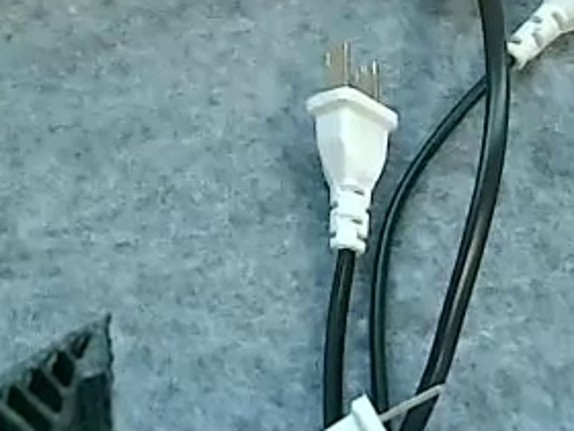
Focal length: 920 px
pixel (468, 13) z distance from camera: 9.4 in.
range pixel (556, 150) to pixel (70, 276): 4.6 in.
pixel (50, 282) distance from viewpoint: 8.6 in.
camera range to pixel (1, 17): 9.9 in.
